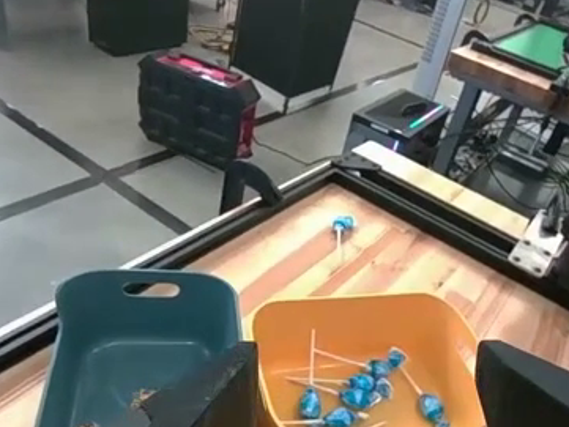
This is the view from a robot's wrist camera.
Am I, at my fingertips, closer than 0.9 m to the orange bin located at [364, 328]? yes
